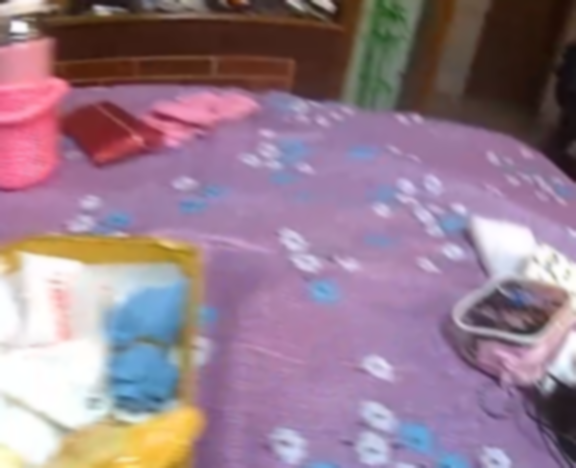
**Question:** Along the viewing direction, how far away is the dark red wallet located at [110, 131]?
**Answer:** roughly 537 millimeters

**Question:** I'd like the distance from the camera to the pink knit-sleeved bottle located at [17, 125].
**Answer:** roughly 419 millimeters

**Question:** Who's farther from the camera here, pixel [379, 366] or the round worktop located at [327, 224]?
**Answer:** the round worktop located at [327, 224]

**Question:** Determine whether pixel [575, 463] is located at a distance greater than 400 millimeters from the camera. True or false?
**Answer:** false

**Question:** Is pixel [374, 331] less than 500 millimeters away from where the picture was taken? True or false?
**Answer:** true

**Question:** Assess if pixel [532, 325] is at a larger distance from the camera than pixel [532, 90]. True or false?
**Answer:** false

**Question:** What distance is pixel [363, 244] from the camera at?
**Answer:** roughly 419 millimeters

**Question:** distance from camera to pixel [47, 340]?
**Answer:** roughly 245 millimeters

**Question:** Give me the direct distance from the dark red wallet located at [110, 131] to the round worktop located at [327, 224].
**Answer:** roughly 279 millimeters

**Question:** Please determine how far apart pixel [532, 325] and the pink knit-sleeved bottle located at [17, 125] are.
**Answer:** roughly 466 millimeters

